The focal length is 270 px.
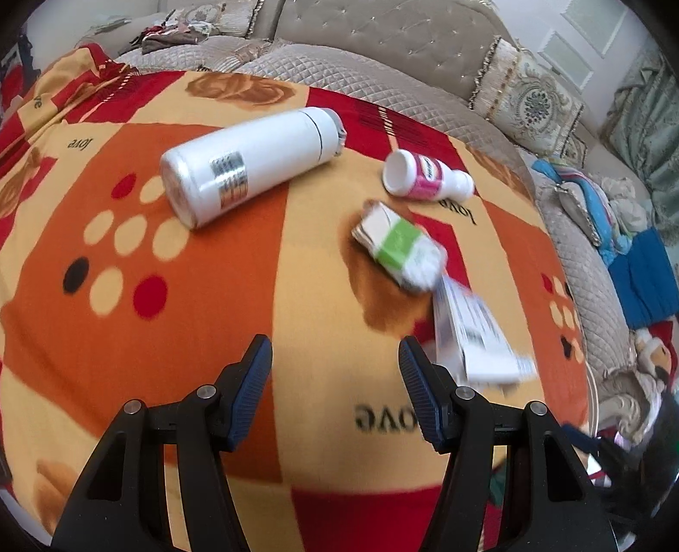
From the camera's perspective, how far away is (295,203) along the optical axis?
0.226 meters

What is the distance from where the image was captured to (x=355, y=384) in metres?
0.164

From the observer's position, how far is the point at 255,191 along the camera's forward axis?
19.2 centimetres

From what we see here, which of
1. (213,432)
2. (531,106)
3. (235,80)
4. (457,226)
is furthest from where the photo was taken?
(531,106)

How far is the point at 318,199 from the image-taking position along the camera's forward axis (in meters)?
0.236

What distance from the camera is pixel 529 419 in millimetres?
60

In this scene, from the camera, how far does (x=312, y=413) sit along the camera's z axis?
14.7cm

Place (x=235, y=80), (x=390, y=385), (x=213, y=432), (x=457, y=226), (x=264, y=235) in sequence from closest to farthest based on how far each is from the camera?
(x=213, y=432) < (x=390, y=385) < (x=264, y=235) < (x=457, y=226) < (x=235, y=80)

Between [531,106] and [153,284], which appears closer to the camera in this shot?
[153,284]

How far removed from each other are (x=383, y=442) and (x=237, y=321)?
12.5cm

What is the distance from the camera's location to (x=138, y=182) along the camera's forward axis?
18.9 centimetres

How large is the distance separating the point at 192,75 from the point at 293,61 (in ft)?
1.967

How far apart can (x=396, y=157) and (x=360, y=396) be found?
0.219 metres

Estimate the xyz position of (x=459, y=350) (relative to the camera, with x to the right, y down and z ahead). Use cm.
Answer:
(6.3, 3.9, 12.6)

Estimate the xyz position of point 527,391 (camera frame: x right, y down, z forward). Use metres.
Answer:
(0.186, 0.113, 0.195)

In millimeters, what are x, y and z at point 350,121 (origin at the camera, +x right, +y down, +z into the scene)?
(17, -221, 335)

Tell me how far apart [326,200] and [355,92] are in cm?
78.6

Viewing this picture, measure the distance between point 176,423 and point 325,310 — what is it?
0.130 meters

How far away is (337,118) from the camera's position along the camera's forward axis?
0.738ft

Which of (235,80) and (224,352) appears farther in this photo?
(235,80)

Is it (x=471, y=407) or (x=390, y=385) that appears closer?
(x=471, y=407)

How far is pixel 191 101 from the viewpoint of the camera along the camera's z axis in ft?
0.917

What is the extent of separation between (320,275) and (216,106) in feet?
0.953
